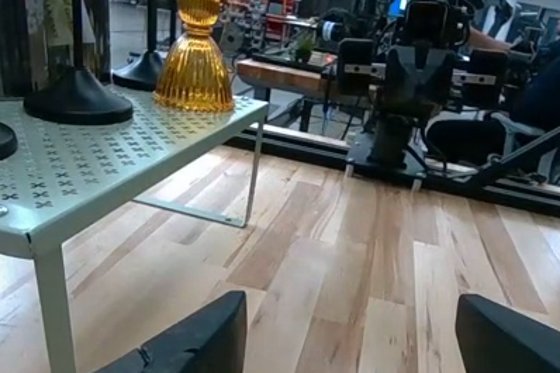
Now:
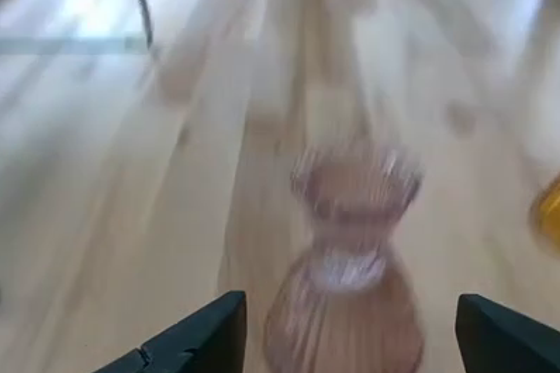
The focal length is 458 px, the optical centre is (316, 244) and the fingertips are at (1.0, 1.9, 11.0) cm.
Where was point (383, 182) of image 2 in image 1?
out of view
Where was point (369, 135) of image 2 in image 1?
[417, 360]
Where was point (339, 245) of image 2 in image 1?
out of view
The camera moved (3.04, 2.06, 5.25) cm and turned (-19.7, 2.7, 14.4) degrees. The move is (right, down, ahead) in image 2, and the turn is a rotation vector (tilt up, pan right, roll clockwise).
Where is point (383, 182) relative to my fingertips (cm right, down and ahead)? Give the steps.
Match in image 1: out of view, so can't triangulate
Depth by eye ≈ 14.5 cm
Right of the camera = (x − centre x) × depth ÷ focal length = (383 − 316) × 14.5 ÷ 458 = 2.1 cm
Down from the camera = (y − centre y) × depth ÷ focal length = (182 − 244) × 14.5 ÷ 458 = -2.0 cm
Offset = (right, down, depth) − fingertips = (2.1, -2.0, 14.5) − (1.0, 1.9, 11.0) = (1.1, -3.9, 3.5) cm
If I closed now, would that point be between the fingertips? no
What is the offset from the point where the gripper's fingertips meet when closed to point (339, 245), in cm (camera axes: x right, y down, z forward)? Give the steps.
Match in image 1: out of view, so can't triangulate
Depth by eye ≈ 14.9 cm
Right of the camera = (x − centre x) × depth ÷ focal length = (339 − 316) × 14.9 ÷ 458 = 0.7 cm
Down from the camera = (y − centre y) × depth ÷ focal length = (245 − 244) × 14.9 ÷ 458 = 0.0 cm
Offset = (right, down, depth) − fingertips = (0.7, 0.0, 14.9) − (1.0, 1.9, 11.0) = (-0.3, -1.9, 3.9) cm
If I closed now, would that point be between the fingertips? no
